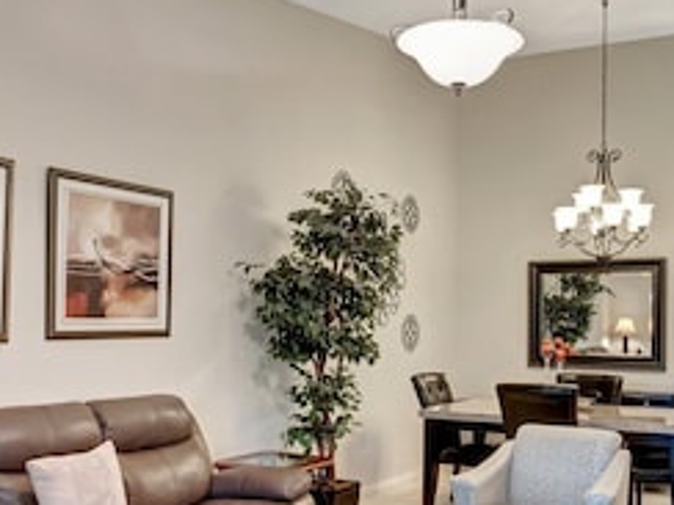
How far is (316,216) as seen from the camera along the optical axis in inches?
201

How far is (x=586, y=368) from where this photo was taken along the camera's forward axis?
668cm

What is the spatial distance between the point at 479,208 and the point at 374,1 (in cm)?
228

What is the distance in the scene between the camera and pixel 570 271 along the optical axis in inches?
267

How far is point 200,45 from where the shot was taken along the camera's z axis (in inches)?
198

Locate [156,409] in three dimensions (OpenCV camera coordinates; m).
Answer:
(-0.87, 0.78, 4.13)

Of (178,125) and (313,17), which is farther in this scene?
(313,17)

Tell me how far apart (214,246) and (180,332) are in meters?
0.57

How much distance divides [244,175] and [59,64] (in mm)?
1313

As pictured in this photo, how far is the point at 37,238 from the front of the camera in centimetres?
416

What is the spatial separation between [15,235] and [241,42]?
76.7 inches

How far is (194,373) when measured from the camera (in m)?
4.86

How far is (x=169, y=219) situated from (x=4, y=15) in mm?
1277

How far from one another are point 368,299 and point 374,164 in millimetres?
1567

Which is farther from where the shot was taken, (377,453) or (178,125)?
(377,453)

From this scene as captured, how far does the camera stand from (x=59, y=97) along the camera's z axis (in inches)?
169

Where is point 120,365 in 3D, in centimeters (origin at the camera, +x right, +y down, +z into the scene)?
(-112, 61, 448)

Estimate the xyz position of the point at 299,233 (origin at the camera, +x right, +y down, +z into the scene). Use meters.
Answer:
(-0.21, -0.10, 5.31)

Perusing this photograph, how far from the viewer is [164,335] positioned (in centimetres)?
470

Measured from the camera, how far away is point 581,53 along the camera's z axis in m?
6.88
